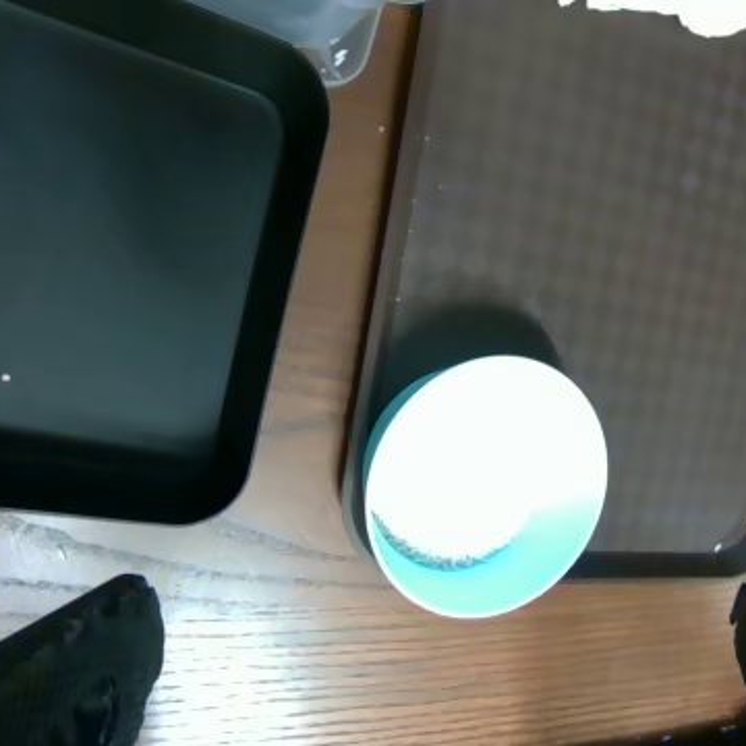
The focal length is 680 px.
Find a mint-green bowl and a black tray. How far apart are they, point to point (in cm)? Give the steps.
Mint-green bowl: pixel (488, 483), depth ≈ 33.6 cm
Black tray: pixel (7, 270), depth ≈ 25.3 cm
Offset in the image plane ≈ 21.0 cm
Depth offset = 33.6 - 25.3 = 8.3 cm
Distance = √(offset in the image plane² + depth offset²) = √(21.0² + 8.3²) = 22.6 cm
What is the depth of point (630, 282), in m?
0.371
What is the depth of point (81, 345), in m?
0.267
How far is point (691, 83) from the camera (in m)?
0.370
